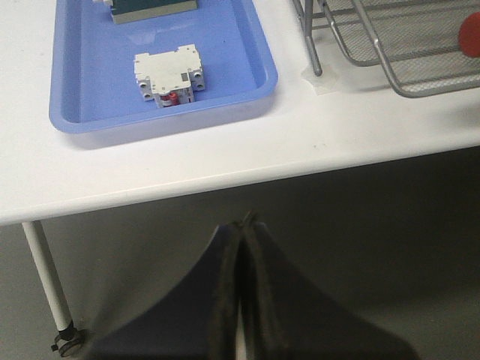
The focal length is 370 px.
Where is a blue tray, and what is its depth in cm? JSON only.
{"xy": [95, 95], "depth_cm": 45.4}
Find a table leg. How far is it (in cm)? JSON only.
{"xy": [69, 340], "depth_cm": 102.9}
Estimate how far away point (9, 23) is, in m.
0.54
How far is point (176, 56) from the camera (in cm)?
43.0
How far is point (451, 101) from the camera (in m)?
0.43
